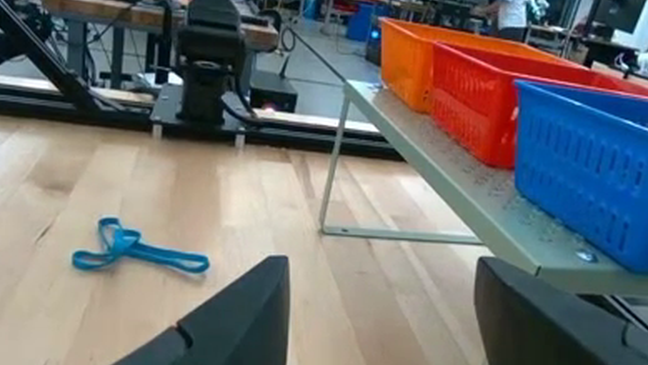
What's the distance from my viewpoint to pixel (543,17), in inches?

160

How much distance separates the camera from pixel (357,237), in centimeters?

55

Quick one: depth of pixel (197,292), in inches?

16

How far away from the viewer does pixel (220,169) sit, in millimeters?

650

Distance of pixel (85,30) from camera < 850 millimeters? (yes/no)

no

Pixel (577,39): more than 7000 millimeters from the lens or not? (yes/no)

no

